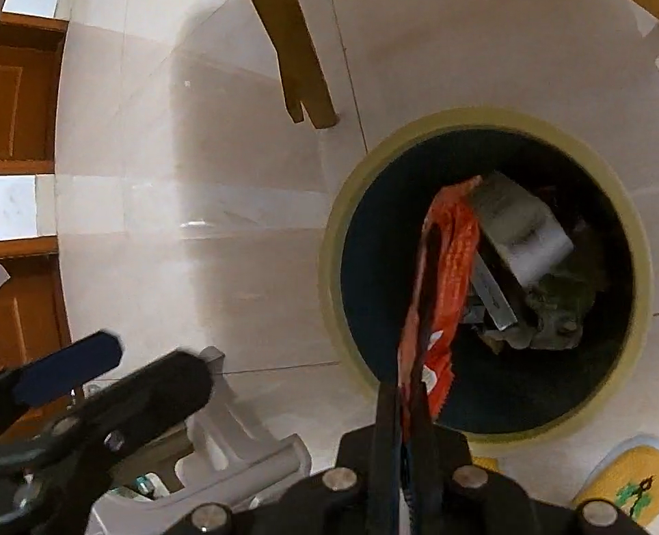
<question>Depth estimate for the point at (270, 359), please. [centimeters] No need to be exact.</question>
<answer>74 cm.</answer>
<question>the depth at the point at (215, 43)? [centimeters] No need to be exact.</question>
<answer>79 cm.</answer>
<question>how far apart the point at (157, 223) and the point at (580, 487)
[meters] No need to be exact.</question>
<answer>0.99 m.</answer>
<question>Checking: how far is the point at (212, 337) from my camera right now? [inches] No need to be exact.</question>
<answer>33 in.</answer>
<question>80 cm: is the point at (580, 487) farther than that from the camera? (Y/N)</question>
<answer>N.</answer>
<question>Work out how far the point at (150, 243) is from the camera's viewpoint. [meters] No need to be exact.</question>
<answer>0.98 m.</answer>
